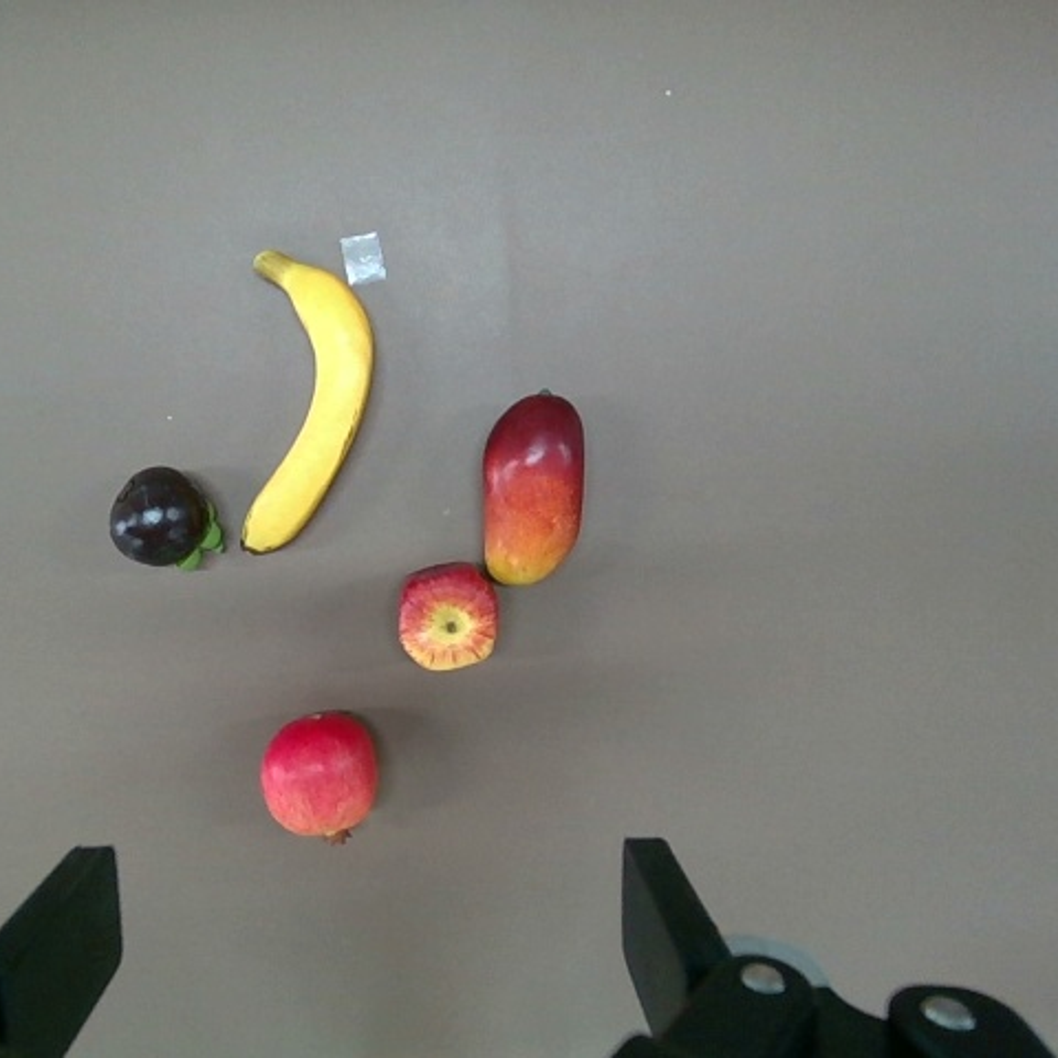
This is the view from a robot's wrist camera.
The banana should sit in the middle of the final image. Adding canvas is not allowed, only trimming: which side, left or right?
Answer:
right
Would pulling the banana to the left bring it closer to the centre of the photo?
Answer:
no
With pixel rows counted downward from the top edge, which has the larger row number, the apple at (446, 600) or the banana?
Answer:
the apple
